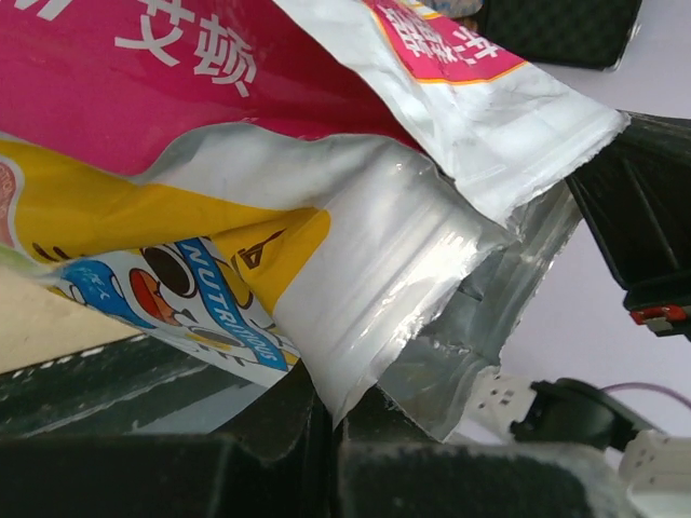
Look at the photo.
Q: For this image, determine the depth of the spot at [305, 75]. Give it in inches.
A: 4.9 inches
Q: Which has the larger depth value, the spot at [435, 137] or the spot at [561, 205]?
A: The spot at [561, 205]
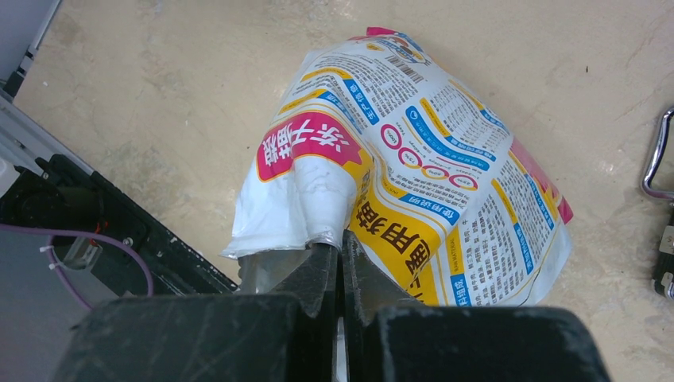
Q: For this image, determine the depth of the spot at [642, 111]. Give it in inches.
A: 14.7 inches
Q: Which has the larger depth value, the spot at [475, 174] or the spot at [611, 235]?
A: The spot at [611, 235]
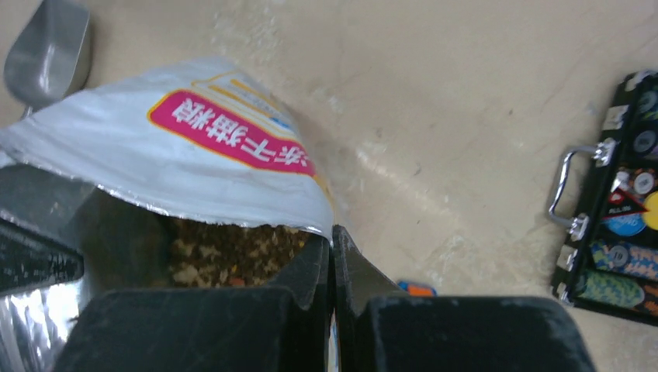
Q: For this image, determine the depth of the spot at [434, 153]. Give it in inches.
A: 17.4 inches
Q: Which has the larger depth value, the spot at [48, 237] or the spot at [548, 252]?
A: The spot at [548, 252]
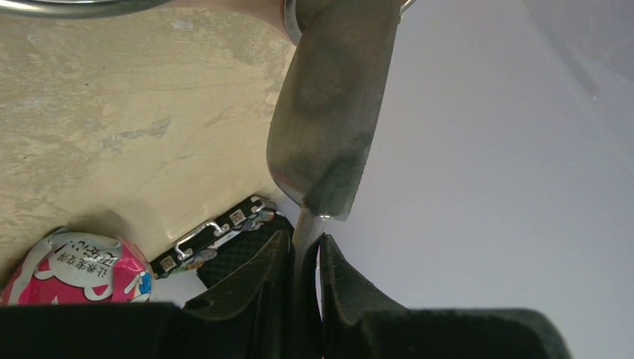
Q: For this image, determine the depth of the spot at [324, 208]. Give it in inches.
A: 4.5 inches
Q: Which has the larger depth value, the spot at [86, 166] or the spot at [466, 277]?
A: The spot at [466, 277]
